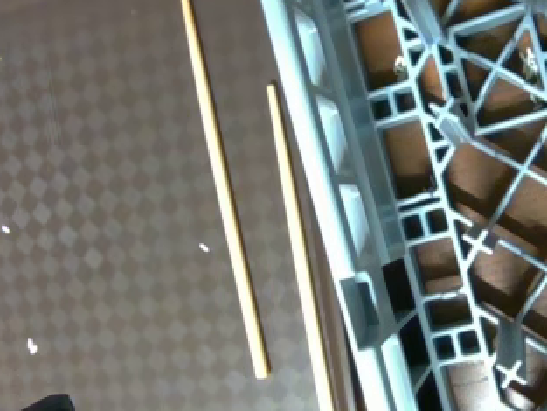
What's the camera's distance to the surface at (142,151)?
The distance from the camera to the surface at (142,151) is 37.9cm.
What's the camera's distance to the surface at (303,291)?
The distance from the camera to the surface at (303,291) is 33.5cm.
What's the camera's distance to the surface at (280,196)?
The distance from the camera to the surface at (280,196) is 34.1cm.
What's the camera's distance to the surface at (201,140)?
The distance from the camera to the surface at (201,140) is 36.2cm.
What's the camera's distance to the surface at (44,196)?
The distance from the camera to the surface at (44,196) is 41.0cm.
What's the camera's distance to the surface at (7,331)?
The distance from the camera to the surface at (7,331) is 42.6cm.
